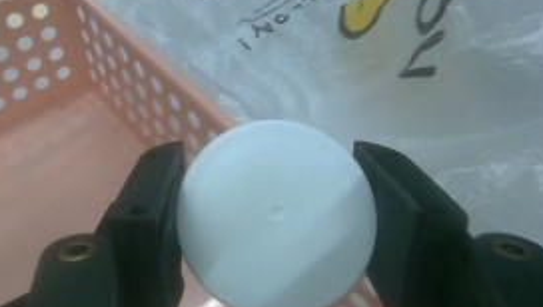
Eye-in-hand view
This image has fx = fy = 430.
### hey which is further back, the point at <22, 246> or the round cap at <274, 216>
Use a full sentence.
Comparing the point at <22, 246> with the round cap at <274, 216>, the object at greater depth is the point at <22, 246>.

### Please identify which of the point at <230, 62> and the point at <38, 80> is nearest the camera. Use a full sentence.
Between the point at <230, 62> and the point at <38, 80>, the one that comes first in depth is the point at <38, 80>.

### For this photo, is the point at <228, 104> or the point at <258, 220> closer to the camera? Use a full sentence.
Of the point at <258, 220> and the point at <228, 104>, the one nearer the lens is the point at <258, 220>.

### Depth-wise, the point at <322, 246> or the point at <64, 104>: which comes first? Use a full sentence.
Of the point at <64, 104> and the point at <322, 246>, the one nearer the lens is the point at <322, 246>.

